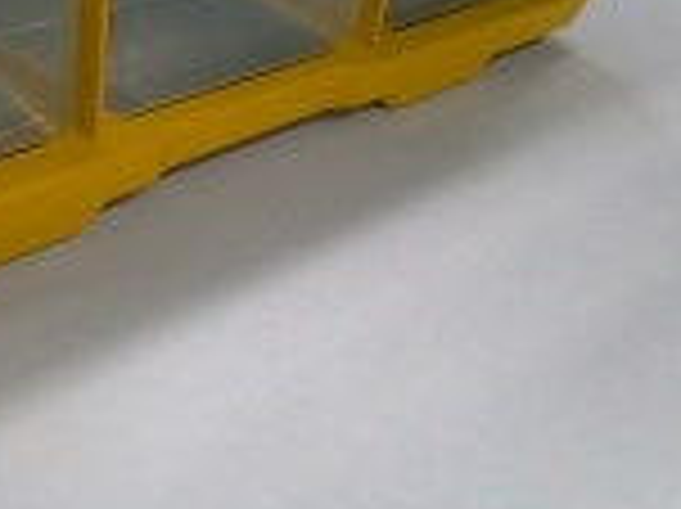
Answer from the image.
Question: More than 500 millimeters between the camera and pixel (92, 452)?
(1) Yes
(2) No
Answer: 2

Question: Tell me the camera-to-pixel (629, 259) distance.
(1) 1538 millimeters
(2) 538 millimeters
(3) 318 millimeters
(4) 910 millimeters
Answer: 3

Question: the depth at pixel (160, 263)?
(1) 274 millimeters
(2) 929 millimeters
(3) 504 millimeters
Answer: 1

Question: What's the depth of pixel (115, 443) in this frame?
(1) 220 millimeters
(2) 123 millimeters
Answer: 1

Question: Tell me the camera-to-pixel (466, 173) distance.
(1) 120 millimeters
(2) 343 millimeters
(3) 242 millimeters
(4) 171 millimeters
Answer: 2

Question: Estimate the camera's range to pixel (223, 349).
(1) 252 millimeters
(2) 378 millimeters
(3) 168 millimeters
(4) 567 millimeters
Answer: 1

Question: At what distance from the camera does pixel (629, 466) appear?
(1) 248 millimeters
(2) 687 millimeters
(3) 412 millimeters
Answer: 1

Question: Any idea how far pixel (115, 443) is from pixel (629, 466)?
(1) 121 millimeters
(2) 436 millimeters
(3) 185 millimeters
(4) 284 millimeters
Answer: 1

